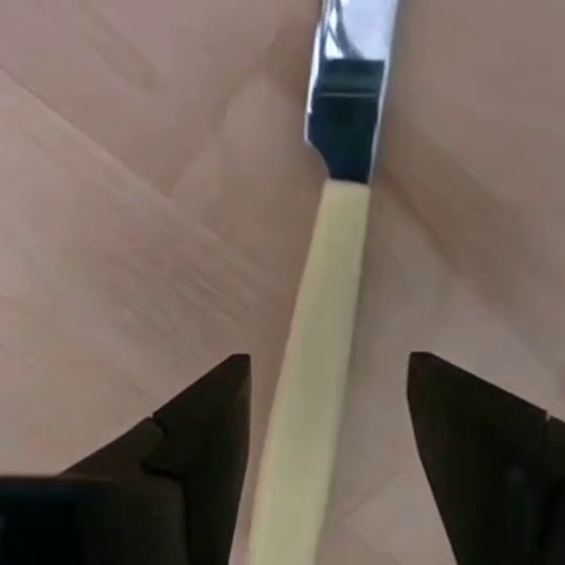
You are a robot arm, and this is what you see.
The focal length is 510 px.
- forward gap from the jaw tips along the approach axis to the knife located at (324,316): 0.015 m.
